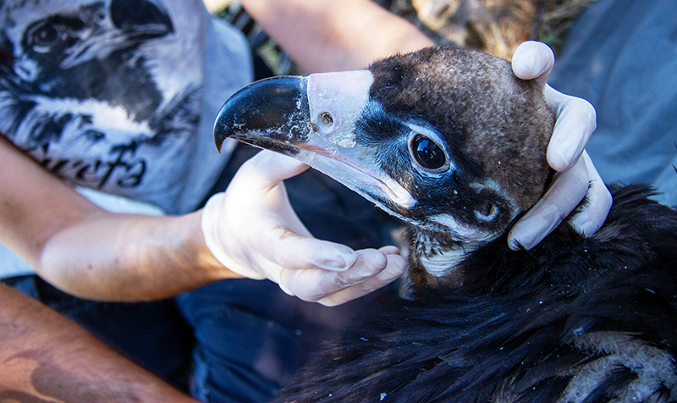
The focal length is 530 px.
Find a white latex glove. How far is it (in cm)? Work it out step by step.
Location: (562, 158)
Opposite edges: (547, 45), (580, 233)
Apparent size = √((580 − 547)² + (233 − 45)²) = 191 px
Physical size ≈ 9.5 cm
Distance from the camera = focal length × physical size / apparent size = 530 × 9.5 / 191 = 26.4 cm
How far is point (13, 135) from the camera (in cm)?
36.2
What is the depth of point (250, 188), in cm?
32.0
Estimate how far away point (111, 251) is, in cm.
36.7
